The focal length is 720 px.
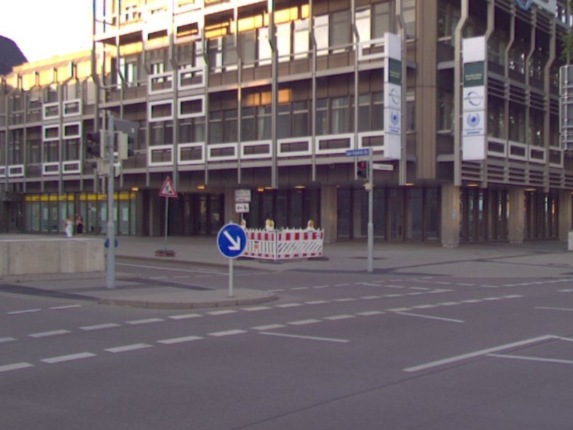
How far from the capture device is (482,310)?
11.6 metres

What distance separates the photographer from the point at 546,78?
125 ft

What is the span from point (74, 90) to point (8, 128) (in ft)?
24.9

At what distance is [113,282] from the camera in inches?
618

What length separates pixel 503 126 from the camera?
37.4 meters

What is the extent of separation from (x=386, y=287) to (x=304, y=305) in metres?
4.46

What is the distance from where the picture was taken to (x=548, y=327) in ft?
30.7

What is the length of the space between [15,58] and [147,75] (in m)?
38.5

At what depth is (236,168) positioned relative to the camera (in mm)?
37667

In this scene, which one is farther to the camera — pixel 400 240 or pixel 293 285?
pixel 400 240

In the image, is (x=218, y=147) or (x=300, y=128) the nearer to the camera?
(x=218, y=147)

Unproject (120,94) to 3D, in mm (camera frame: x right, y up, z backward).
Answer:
(-9781, 6932, -44192)

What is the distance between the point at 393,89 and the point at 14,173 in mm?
39557

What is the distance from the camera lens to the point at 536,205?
156ft

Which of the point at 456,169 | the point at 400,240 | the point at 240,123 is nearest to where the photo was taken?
the point at 456,169

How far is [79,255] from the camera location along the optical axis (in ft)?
62.1

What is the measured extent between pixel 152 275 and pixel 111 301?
7.56 meters

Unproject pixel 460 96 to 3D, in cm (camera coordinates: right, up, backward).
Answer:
(761, 497, -3092)

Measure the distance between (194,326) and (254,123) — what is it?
2900 centimetres

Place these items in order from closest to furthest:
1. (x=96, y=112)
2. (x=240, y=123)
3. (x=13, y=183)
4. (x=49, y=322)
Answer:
(x=49, y=322) → (x=240, y=123) → (x=96, y=112) → (x=13, y=183)

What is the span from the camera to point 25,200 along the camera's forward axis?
58.9 meters

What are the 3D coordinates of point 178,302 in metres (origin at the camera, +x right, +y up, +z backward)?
(-1.75, -1.40, -12.12)

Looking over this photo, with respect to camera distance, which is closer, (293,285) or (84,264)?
(293,285)
